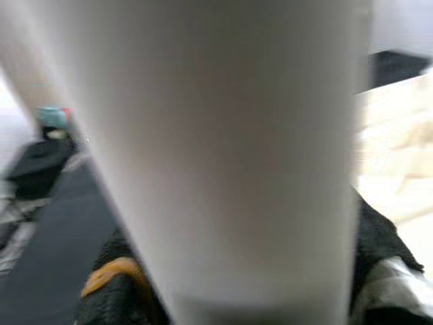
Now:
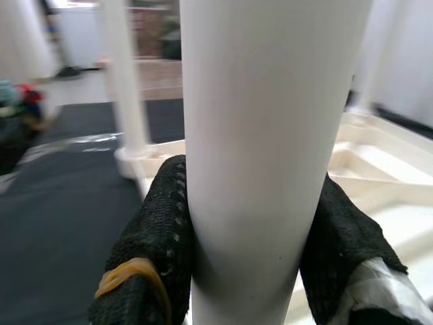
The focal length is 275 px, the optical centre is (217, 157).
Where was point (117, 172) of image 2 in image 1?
hidden
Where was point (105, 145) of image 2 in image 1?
hidden
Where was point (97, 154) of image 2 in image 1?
hidden
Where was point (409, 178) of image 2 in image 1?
out of view
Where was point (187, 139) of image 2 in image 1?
moved
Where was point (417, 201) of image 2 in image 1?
out of view
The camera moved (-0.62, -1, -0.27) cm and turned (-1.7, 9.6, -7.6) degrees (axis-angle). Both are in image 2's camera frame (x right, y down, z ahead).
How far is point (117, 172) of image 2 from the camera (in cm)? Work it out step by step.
In image 1: hidden, so can't triangulate
Depth ~ 36.4 cm
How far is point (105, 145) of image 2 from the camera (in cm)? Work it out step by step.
In image 1: hidden, so can't triangulate
Depth ~ 42.3 cm
